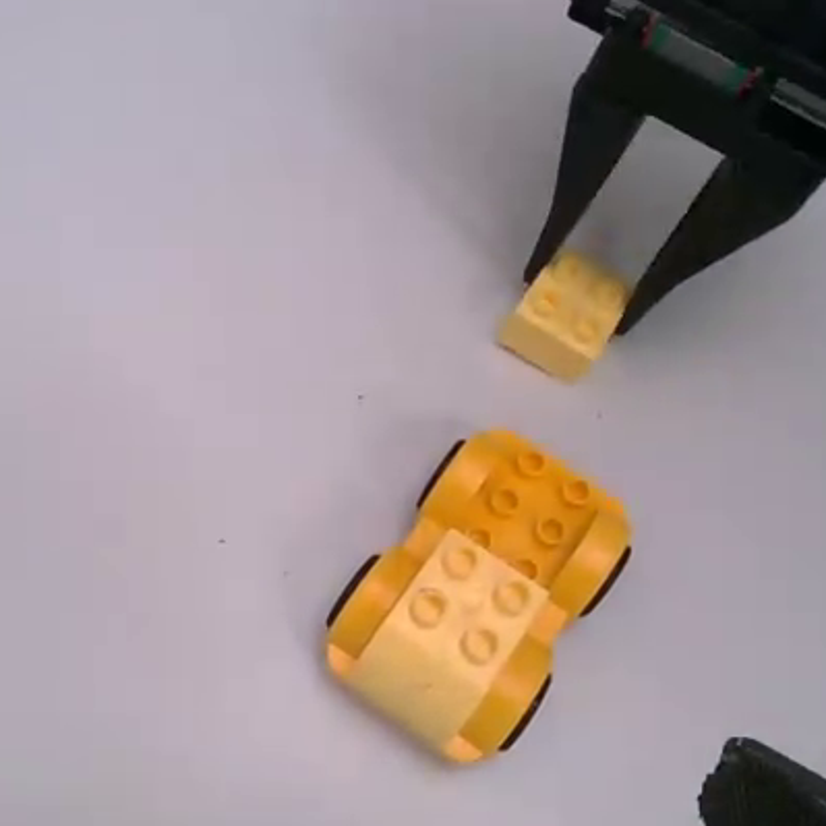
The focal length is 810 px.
Moving forward 5 centimetres along where it's aimed, does the hand stay short of the pale yellow block at (441, 630)? (Y/N) -> Y
The gripper needs to line up with the pale yellow block at (441, 630); what side-to-side move does that take? Use centimetres. -> right 3.4 centimetres
